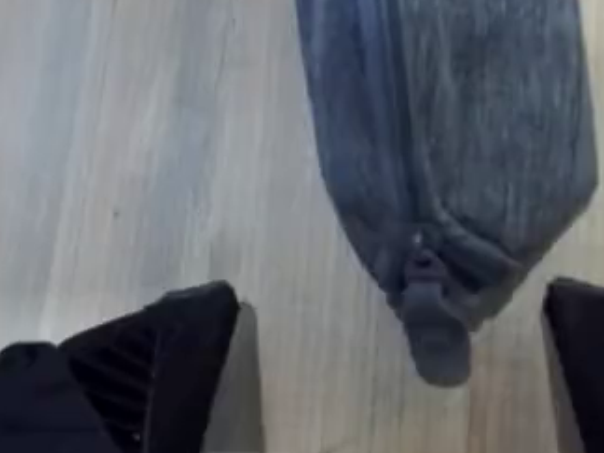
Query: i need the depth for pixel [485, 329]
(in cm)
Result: Approximately 21.2 cm.
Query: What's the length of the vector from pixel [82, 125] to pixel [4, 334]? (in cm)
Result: Roughly 7.7 cm.
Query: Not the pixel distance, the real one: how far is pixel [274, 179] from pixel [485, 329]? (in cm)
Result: It's about 8.7 cm.
